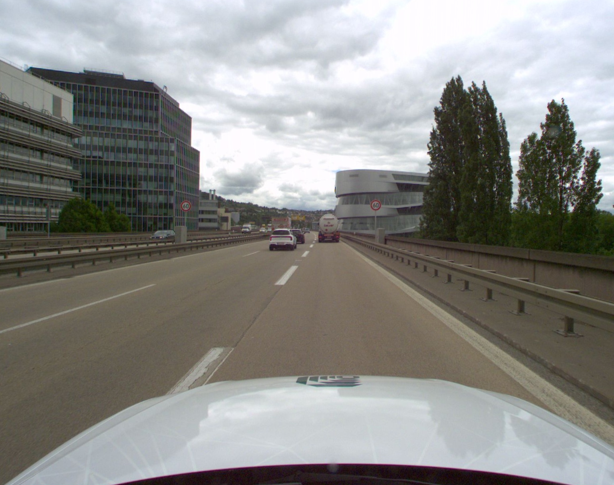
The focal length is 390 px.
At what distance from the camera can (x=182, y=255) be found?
80.6ft

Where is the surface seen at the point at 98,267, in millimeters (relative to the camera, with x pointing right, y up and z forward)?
(-8583, -1018, 16417)

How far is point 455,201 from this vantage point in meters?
44.1

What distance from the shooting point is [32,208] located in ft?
225

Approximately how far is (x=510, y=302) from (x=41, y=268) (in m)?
15.6

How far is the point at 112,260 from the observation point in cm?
1844

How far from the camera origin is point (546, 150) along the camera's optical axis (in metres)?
25.9

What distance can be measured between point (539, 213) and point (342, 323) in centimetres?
2397

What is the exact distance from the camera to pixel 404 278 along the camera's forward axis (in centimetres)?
1210

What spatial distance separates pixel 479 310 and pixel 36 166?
7851 centimetres

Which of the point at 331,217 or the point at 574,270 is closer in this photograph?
the point at 574,270

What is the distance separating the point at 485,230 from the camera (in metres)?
34.1

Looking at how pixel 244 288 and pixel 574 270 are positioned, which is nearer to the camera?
pixel 574 270

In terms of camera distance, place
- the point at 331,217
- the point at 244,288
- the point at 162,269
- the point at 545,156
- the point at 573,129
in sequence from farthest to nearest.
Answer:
1. the point at 331,217
2. the point at 545,156
3. the point at 573,129
4. the point at 162,269
5. the point at 244,288

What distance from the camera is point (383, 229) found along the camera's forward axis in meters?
27.8

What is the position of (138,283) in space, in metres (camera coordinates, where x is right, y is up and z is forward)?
(-5.02, -1.20, 11.93)

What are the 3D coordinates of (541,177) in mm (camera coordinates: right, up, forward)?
(15605, 4244, 24905)

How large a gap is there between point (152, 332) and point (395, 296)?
530 centimetres

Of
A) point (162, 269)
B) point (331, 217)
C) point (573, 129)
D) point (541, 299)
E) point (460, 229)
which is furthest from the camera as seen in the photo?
point (331, 217)

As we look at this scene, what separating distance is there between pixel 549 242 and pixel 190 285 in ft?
79.8

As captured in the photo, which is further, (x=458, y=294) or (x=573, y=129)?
(x=573, y=129)

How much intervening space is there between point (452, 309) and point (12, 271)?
46.1 feet

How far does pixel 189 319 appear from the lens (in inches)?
272
